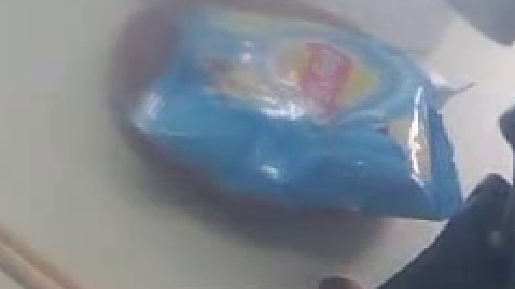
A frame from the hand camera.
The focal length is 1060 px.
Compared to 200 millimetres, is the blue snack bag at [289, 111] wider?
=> no
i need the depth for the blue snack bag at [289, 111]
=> 16.7 inches
